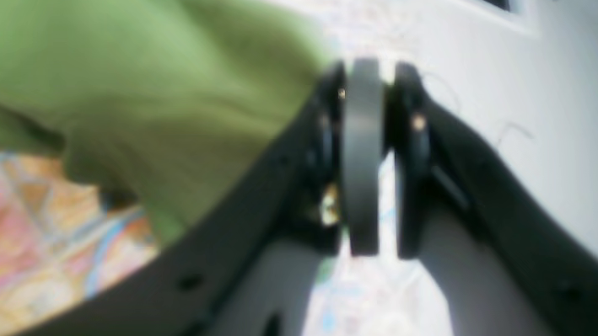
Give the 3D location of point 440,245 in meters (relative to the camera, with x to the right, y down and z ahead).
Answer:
(0.027, 0.015, 0.086)

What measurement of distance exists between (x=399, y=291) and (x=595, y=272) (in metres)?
0.35

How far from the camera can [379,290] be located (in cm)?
38.9

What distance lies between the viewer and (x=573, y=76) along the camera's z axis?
1.911ft

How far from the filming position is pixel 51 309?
313 mm

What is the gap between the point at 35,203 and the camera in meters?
0.33

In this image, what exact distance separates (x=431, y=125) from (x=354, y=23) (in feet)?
1.32

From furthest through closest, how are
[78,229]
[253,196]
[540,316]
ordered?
[78,229], [253,196], [540,316]

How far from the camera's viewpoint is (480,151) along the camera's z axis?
0.08 meters

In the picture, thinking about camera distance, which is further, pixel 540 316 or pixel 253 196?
pixel 253 196

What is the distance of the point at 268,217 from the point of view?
73 mm

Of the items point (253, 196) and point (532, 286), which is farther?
point (253, 196)

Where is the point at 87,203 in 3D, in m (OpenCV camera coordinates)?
(-0.136, 0.022, 0.336)

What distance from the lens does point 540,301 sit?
53 millimetres

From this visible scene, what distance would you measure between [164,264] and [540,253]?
0.165ft

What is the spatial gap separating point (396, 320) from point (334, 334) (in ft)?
0.19

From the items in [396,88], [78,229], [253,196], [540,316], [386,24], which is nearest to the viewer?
[540,316]

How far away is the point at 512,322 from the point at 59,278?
314mm

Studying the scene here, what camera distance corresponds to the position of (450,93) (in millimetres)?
484

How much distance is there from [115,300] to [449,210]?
2.05 inches

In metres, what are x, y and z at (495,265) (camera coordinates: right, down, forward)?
(0.028, 0.014, 0.063)

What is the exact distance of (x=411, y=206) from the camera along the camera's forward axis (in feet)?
0.30

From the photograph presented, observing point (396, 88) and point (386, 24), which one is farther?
point (386, 24)
